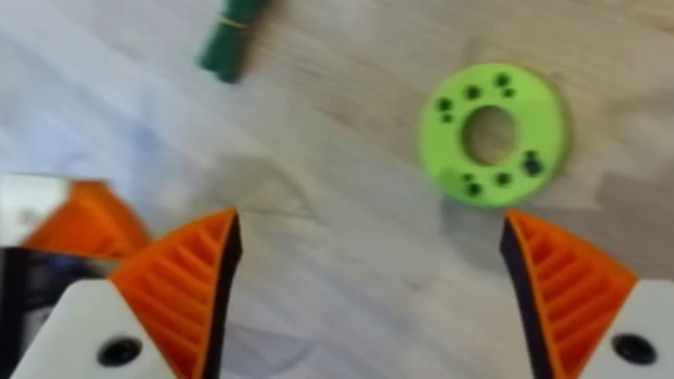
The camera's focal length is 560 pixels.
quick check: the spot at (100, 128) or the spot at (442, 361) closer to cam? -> the spot at (100, 128)
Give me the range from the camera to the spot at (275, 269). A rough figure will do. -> 29cm
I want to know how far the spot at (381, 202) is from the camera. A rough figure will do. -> 29cm
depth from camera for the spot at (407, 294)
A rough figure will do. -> 31cm
